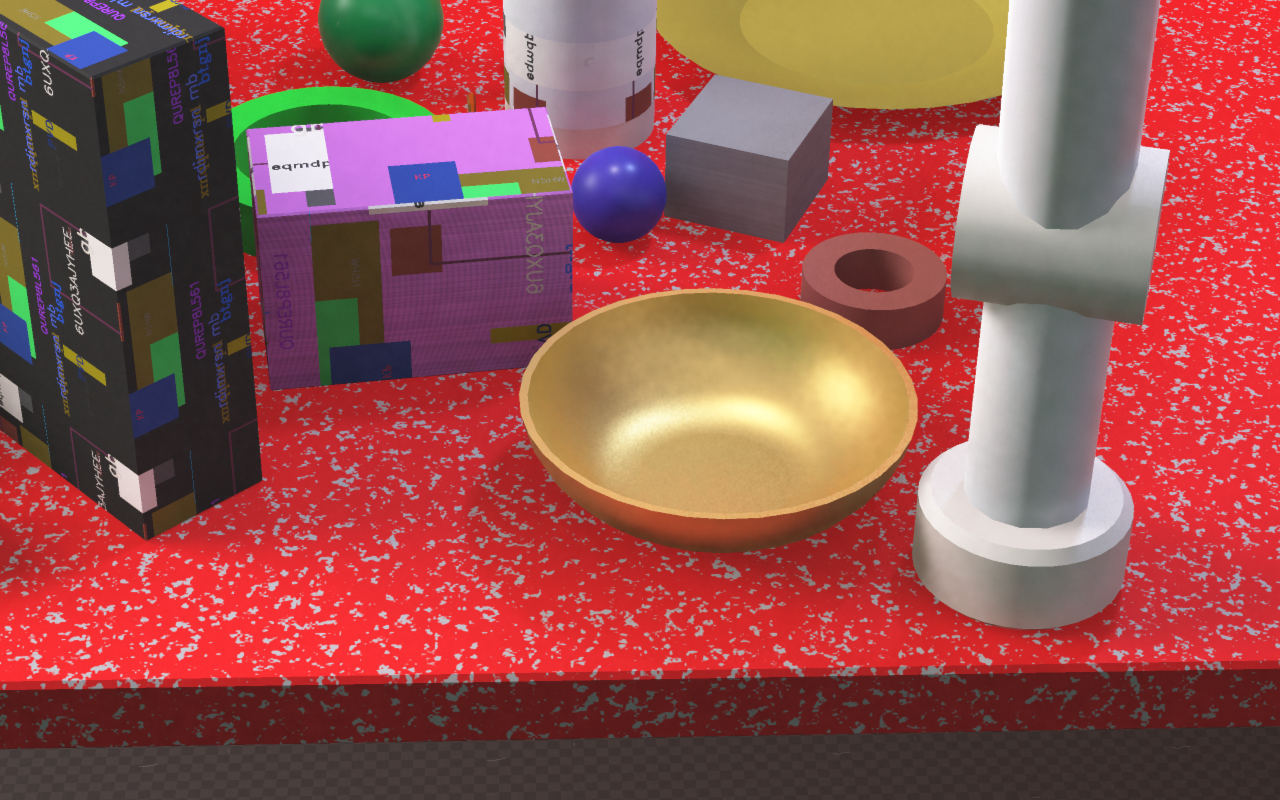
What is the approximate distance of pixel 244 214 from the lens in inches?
42.28

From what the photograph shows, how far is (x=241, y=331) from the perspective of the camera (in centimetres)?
91.7

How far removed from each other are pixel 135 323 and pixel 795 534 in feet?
0.76

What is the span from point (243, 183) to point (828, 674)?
354 millimetres

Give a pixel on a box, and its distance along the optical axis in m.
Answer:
[410,245], 0.979 m

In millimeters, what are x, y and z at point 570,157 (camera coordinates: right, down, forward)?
(-30, -106, 1152)

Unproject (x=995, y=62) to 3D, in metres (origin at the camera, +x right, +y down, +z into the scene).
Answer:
(0.164, -0.155, 1.214)

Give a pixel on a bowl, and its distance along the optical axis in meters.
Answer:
(718, 417), 0.989 meters

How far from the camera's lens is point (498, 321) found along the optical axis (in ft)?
3.30

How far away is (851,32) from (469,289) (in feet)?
1.07

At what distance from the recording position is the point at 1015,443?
86.9 centimetres

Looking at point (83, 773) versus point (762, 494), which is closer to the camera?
point (762, 494)

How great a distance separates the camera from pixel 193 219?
0.88 metres

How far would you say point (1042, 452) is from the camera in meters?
0.87

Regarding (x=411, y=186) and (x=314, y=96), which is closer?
(x=411, y=186)

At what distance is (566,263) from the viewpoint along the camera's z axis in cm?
99.6

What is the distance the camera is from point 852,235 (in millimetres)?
1068

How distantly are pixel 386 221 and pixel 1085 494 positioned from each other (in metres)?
0.28

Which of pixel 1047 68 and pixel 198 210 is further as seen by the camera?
pixel 198 210
